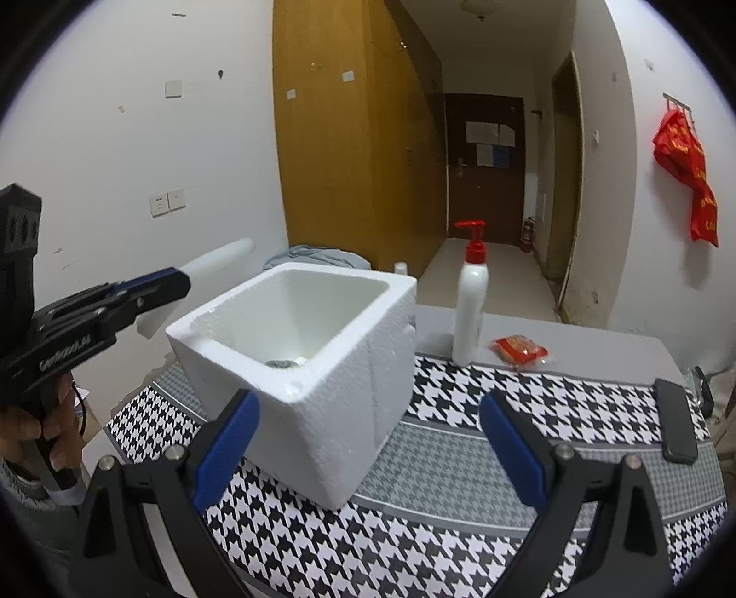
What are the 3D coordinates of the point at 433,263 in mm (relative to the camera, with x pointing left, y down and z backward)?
(-689, -521, -2906)

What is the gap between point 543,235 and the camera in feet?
8.445

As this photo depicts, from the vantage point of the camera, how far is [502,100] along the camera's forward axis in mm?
2506

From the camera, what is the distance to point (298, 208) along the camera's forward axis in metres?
1.551

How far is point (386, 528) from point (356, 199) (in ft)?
4.704

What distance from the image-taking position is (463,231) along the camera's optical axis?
3645mm

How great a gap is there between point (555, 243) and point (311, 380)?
2874mm

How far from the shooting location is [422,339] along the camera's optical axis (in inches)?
17.77

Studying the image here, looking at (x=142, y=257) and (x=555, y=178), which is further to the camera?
(x=555, y=178)

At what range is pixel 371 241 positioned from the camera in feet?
4.867

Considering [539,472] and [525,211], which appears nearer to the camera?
[539,472]

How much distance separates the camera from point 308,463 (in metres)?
0.165

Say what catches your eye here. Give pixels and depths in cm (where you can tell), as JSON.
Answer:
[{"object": "foam box", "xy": [350, 368], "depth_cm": 17.4}, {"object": "red-pump lotion bottle", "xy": [470, 304], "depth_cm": 33.7}, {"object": "red snack packet", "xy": [520, 350], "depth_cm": 36.9}, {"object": "black phone", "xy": [675, 423]}]

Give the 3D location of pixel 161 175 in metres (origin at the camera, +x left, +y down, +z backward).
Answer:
(0.841, -0.557, -0.813)

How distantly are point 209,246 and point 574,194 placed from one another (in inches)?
111.77

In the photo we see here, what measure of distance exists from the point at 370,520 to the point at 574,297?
6.544 ft

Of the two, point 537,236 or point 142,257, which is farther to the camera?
point 537,236

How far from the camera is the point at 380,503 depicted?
0.222 m
